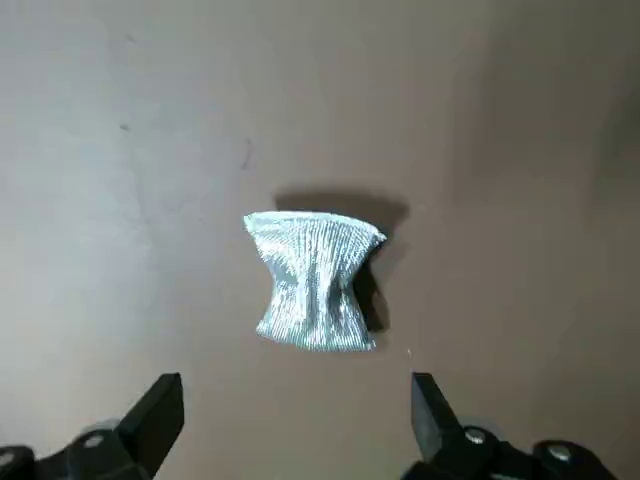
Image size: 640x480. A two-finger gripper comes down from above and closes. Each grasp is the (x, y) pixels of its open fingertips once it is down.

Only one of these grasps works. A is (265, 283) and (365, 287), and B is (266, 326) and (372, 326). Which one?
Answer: A

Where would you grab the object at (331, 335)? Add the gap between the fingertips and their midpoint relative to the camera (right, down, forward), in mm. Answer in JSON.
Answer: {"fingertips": [[260, 271], [369, 277]], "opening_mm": 80, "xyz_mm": [-5, 24, 283]}

